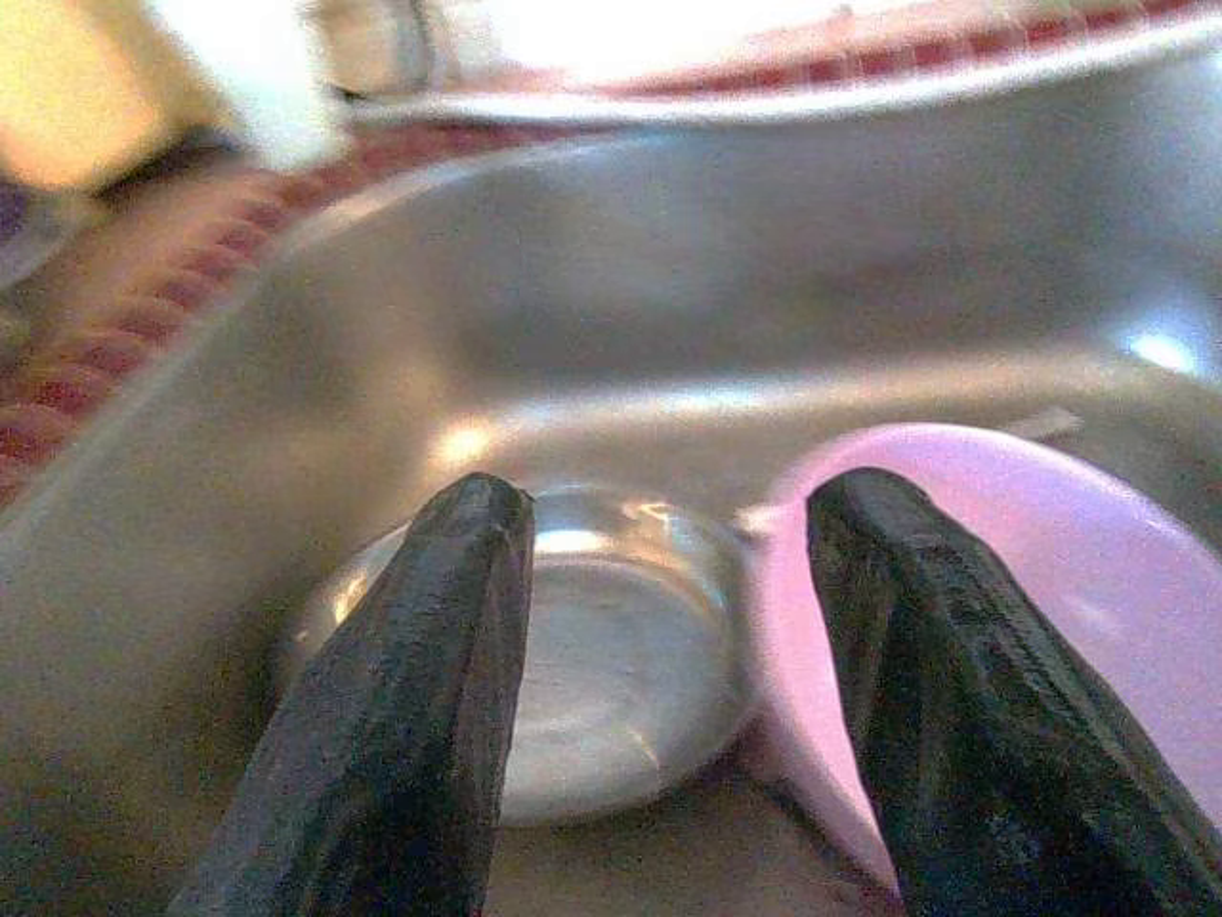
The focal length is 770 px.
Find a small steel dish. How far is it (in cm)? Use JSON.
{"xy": [611, 669], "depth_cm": 28.0}
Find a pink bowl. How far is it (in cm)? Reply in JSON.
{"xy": [1091, 570], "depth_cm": 22.7}
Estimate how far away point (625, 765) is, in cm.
26.0
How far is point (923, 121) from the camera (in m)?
0.28
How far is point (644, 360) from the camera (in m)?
0.36
